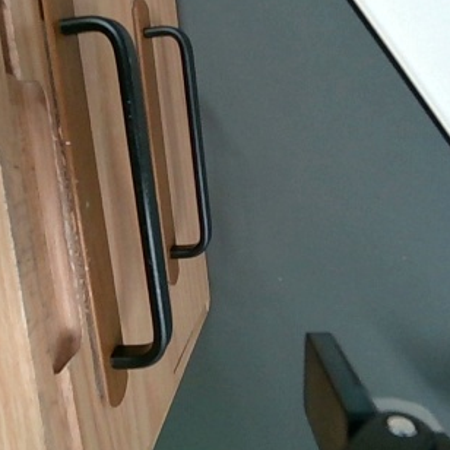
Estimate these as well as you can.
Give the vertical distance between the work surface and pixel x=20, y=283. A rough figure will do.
approximately 34 cm

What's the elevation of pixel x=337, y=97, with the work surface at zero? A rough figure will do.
approximately 0 cm

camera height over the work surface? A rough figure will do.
approximately 52 cm

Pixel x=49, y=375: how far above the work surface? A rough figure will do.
approximately 33 cm

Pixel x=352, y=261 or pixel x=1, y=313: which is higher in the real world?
pixel x=1, y=313

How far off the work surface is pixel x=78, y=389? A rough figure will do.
approximately 31 cm

